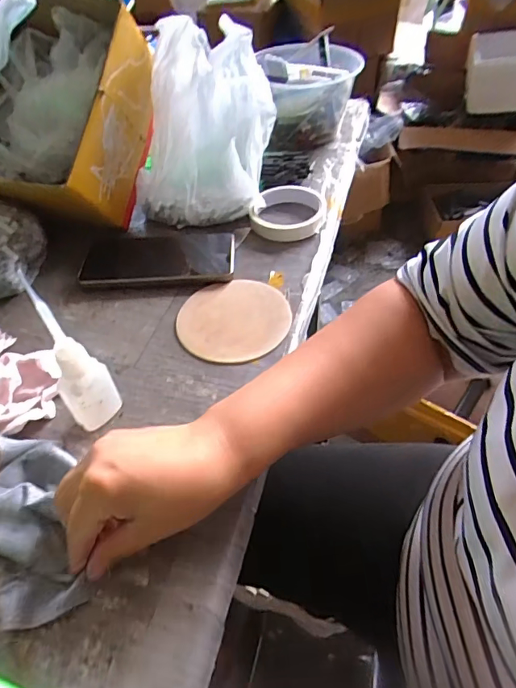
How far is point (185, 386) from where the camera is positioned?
0.393m

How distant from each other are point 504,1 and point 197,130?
1326 mm

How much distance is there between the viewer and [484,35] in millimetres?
1321

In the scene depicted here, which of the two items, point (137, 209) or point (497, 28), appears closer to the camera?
point (137, 209)

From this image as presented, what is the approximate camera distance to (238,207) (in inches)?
20.70

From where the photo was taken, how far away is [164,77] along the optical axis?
49.7cm

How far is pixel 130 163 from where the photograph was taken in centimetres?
51.9

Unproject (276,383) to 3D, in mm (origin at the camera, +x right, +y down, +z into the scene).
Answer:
(12, 27, 315)

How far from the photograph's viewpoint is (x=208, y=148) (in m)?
0.546

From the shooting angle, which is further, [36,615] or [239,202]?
[239,202]

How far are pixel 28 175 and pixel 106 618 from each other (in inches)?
17.24

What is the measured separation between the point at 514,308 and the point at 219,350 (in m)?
0.234

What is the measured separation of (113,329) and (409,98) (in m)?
1.469

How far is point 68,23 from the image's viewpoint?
0.466m

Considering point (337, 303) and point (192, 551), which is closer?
point (192, 551)

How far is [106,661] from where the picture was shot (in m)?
0.263

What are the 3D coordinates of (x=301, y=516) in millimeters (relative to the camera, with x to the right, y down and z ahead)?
(54, 214, 574)

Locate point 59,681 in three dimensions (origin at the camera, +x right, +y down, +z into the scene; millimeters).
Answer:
(-111, 188, 257)

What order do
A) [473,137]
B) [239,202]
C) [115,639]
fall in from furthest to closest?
[473,137] → [239,202] → [115,639]

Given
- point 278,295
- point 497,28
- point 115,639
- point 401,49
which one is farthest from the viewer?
point 401,49

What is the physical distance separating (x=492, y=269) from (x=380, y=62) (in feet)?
4.814

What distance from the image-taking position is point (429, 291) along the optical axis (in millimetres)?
331

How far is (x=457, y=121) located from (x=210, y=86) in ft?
4.426
